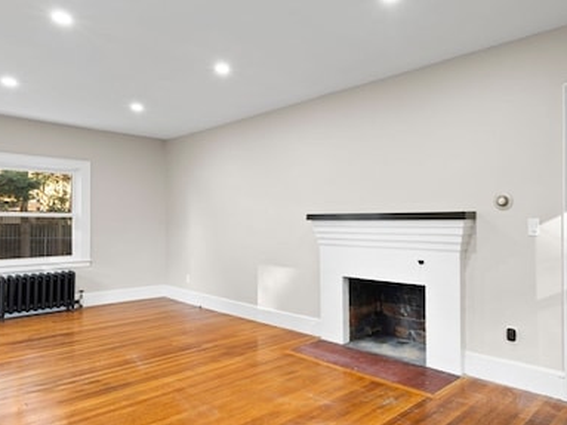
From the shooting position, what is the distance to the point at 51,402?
10.6 feet

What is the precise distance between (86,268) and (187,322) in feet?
6.89

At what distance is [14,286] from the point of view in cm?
594

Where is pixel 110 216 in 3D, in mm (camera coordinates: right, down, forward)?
(-2571, 77, 6894)

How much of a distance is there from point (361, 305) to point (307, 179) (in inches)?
60.1

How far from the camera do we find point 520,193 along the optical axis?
306 centimetres

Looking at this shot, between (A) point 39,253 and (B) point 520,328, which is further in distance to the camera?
(A) point 39,253

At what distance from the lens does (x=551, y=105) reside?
291cm

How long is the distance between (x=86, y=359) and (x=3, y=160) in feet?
10.8

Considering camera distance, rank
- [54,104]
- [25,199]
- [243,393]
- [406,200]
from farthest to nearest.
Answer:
[25,199] → [54,104] → [406,200] → [243,393]

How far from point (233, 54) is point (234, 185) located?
2.48 meters

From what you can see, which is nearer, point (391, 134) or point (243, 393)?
point (243, 393)

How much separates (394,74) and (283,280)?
2.63 metres

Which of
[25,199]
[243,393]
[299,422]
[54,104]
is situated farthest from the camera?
[25,199]

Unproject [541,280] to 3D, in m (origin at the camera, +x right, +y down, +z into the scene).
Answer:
(1.90, 0.50, 2.93)

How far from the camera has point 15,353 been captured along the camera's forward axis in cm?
447

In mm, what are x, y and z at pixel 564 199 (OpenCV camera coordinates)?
(1994, -94, 2813)

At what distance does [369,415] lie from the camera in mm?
2721

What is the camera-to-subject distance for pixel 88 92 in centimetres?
484

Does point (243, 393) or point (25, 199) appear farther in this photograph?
point (25, 199)

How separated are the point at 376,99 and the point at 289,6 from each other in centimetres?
160

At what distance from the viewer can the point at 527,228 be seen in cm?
301

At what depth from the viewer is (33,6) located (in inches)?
117
